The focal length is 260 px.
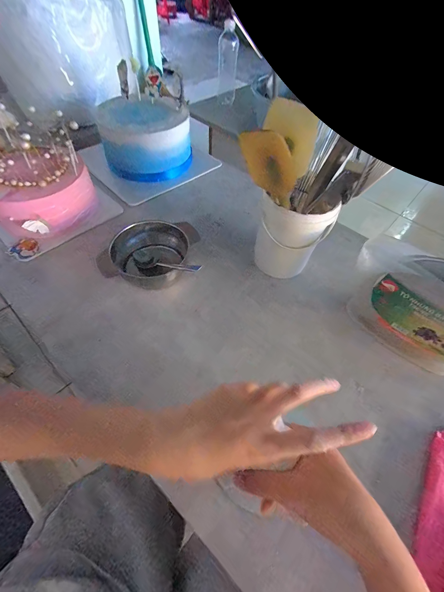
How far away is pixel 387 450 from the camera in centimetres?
31.2

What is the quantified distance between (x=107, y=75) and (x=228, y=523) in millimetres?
988

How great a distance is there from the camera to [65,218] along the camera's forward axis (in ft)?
1.560

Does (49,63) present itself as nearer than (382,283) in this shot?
No

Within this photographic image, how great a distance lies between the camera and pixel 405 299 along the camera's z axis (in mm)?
330

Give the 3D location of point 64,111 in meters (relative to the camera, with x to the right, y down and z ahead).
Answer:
(-0.452, -0.529, 0.751)

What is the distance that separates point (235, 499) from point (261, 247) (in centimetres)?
35.6

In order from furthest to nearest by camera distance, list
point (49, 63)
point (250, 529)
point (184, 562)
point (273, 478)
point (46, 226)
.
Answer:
1. point (49, 63)
2. point (46, 226)
3. point (184, 562)
4. point (250, 529)
5. point (273, 478)

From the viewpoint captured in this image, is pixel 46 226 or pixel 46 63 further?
pixel 46 63

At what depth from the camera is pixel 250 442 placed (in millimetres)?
196

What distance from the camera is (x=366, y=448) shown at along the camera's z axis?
0.313 m

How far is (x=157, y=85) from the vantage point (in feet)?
1.920

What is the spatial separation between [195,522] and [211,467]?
0.426 feet

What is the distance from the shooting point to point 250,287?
43.7 cm

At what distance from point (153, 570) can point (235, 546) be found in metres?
0.119

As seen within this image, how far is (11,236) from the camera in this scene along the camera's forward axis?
0.460 m

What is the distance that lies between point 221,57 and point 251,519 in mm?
1206

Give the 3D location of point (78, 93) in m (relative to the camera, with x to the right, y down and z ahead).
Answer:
(-0.390, -0.551, 0.712)

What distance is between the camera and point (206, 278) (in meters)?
0.437

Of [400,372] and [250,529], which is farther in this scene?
[400,372]

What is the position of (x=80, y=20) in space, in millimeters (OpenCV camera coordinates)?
(-333, -647, 613)

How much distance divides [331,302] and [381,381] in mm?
131

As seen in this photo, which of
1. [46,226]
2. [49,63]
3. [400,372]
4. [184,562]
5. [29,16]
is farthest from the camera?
[49,63]
